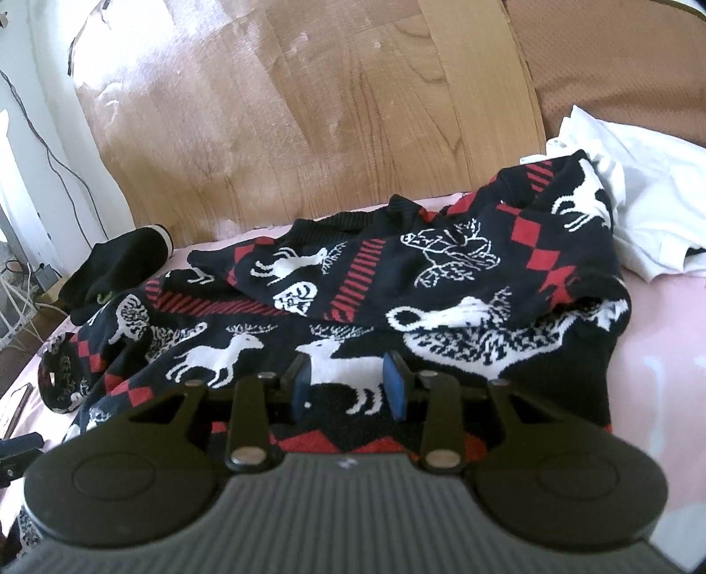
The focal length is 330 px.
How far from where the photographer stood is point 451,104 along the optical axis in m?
0.247

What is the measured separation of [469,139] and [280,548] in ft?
1.003

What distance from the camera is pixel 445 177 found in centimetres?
29.0

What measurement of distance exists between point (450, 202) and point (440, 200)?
0.015 meters

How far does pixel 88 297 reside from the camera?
40.0cm

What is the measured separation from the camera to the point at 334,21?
0.235m

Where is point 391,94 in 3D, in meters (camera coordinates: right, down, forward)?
(0.031, -0.191, 0.265)

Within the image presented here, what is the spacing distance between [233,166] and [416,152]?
247 mm

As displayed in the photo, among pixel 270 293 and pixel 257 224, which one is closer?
pixel 270 293

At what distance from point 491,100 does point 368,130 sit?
0.125 metres

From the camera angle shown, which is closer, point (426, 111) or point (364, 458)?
point (364, 458)

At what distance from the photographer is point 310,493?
0.049 meters

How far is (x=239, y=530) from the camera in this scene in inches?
1.53

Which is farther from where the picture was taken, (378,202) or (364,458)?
(378,202)

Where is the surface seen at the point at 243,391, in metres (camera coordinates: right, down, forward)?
(-0.031, 0.025, 0.082)

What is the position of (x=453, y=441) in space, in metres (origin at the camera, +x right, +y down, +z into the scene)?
(0.020, 0.030, 0.063)

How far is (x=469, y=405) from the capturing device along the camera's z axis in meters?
0.084

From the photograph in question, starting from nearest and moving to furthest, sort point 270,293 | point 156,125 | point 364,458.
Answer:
point 364,458, point 270,293, point 156,125

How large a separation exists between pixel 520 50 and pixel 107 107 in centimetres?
64.2

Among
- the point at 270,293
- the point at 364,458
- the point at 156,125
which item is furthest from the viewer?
the point at 156,125

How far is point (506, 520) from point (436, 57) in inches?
12.28

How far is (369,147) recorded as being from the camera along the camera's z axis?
307 millimetres

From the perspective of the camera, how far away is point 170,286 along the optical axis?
0.274 m
